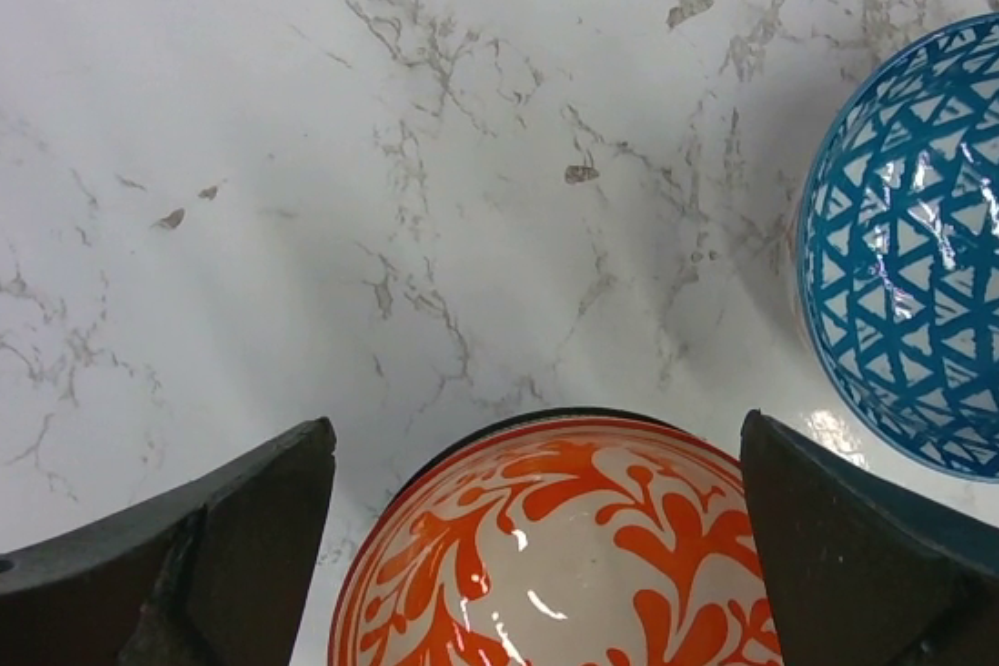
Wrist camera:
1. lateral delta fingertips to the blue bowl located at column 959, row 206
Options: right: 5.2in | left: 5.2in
right: 5.2in
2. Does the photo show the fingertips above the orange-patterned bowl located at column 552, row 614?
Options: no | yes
yes
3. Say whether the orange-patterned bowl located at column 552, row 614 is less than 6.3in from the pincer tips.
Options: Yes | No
Yes
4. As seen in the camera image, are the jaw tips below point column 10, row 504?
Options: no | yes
no
